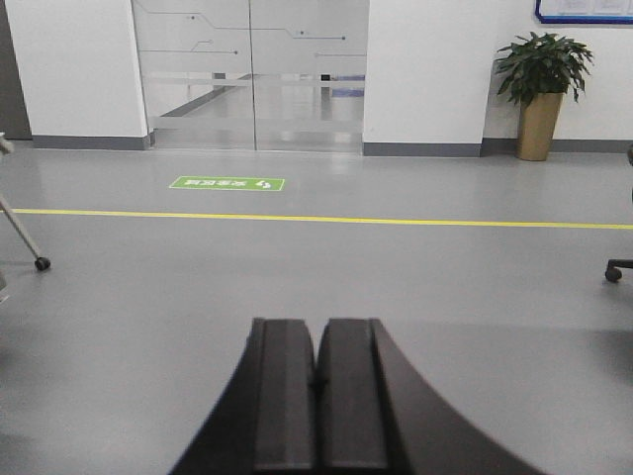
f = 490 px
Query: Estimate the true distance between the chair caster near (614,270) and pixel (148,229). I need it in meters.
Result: 2.20 m
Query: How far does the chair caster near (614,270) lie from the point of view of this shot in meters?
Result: 2.08 m
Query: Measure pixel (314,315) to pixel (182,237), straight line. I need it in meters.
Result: 0.98 m
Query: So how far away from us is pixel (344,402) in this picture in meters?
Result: 0.10 m
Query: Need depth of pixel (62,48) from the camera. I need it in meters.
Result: 3.91 m
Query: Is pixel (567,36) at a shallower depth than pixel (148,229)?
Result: no
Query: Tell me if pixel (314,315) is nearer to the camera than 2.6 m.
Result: yes
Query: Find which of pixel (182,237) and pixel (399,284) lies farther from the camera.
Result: pixel (182,237)
